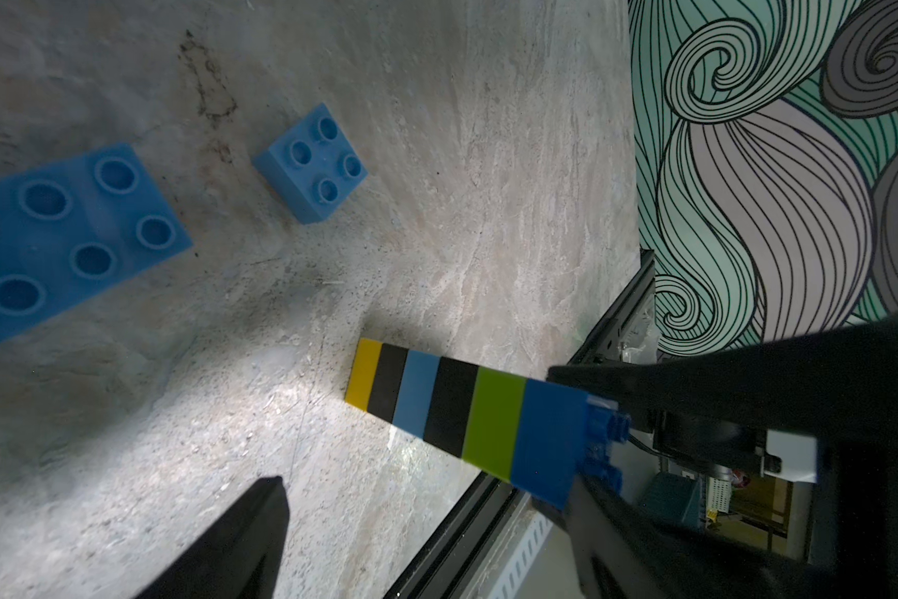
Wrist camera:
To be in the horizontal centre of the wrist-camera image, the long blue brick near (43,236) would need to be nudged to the right.
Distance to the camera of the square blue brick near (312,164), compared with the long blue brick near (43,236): farther.
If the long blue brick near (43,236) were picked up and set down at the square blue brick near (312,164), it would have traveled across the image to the right.
